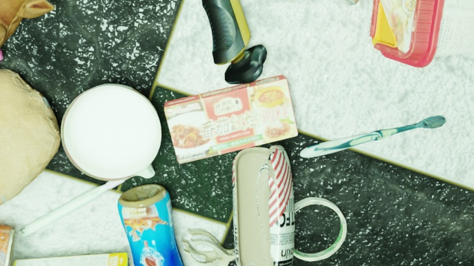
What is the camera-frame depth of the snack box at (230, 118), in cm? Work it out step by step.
Edge pixels: (170, 134), (293, 105)
Physical span parallel to the image plane ≈ 15.5 cm
Span in the image = √((293 − 170)² + (134 − 105)²) = 126 px
Focal length ≈ 630 px
Distance from the camera = focal length × physical span ÷ span in the image = 630 × 15.5 ÷ 126 = 77.5 cm
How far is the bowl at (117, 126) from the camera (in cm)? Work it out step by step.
Edge pixels: (60, 134), (161, 134)
Physical span parallel to the image plane ≈ 11.9 cm
Span in the image = 161 − 60 = 101 px
Distance from the camera = focal length × physical span ÷ span in the image = 630 × 11.9 ÷ 101 = 74.2 cm
